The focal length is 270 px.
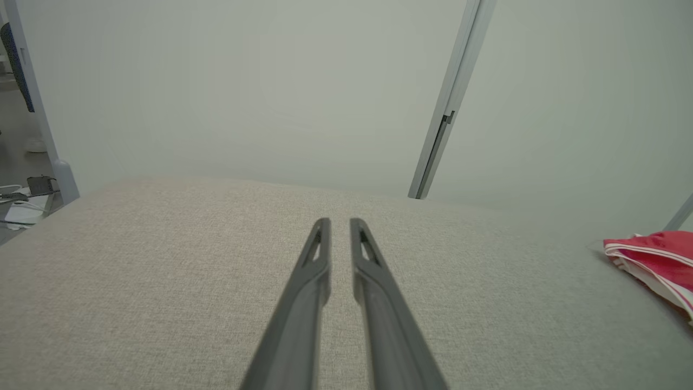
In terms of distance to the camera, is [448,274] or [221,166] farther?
[221,166]

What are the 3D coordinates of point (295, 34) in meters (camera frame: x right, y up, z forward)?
(-0.117, 0.378, 0.590)

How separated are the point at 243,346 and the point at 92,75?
2.489 feet

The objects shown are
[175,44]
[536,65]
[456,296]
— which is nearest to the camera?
[456,296]

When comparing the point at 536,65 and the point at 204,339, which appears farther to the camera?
the point at 536,65

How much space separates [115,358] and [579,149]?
1.065m

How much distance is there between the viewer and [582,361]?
0.224m

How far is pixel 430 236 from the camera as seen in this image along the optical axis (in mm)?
359

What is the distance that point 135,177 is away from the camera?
0.423 meters

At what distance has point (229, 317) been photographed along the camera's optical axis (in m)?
0.208

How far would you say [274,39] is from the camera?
1.935 ft

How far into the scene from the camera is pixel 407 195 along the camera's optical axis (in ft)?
2.641

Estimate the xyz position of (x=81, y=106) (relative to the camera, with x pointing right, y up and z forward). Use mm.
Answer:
(-642, 234, 611)

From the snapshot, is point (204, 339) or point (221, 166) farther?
point (221, 166)

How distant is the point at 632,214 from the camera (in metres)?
0.885

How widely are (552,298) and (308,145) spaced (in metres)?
0.593

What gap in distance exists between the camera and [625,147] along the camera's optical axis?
768 mm

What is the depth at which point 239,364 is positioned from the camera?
0.180m

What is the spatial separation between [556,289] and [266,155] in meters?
0.652

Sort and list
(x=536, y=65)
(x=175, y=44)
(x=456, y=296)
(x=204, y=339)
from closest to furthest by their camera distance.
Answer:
(x=204, y=339) < (x=456, y=296) < (x=175, y=44) < (x=536, y=65)

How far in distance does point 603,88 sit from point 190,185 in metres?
1.017

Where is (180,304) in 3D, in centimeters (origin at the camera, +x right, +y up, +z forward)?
(-13.7, -8.2, 21.3)

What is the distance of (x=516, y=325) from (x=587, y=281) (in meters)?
0.167
